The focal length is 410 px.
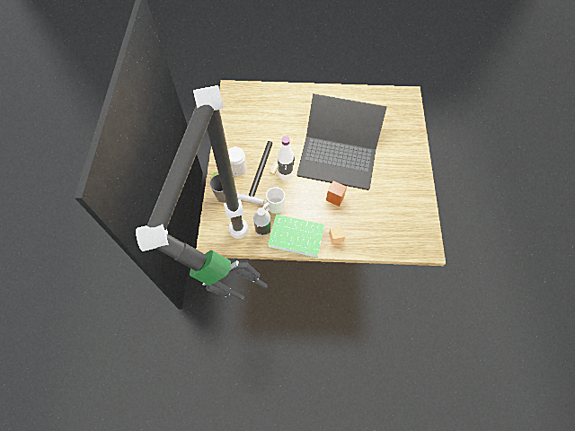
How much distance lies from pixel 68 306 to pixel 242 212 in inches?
57.44

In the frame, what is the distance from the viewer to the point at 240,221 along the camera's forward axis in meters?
1.461

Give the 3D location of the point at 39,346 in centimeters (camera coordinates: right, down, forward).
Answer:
(-130.7, 69.0, 216.2)

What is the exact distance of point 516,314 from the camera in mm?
2260

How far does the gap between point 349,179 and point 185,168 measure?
34.41 inches

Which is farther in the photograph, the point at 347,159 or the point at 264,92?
the point at 264,92

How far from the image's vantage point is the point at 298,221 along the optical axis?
1550mm

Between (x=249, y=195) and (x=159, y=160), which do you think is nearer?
(x=249, y=195)

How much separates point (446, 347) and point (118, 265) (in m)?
1.879

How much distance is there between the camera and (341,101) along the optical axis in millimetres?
1642

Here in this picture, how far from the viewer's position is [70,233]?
2.454 metres

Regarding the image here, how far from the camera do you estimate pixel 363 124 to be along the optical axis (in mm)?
1675

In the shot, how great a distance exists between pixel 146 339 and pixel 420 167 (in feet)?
5.355

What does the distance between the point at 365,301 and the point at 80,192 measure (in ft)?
5.322

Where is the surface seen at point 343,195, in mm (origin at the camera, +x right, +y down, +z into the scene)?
(216, -78, 1574)

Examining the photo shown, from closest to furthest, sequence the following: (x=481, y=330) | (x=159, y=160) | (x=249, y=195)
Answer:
(x=249, y=195)
(x=159, y=160)
(x=481, y=330)

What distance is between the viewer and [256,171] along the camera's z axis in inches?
66.21

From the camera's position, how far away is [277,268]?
2367 mm

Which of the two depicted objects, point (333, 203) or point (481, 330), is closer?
point (333, 203)

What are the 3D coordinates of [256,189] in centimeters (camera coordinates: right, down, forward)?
(-12.3, -10.5, 162.3)

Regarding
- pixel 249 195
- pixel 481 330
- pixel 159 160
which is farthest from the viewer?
pixel 481 330

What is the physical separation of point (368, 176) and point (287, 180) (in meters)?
0.332

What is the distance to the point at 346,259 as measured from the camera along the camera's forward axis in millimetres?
1513
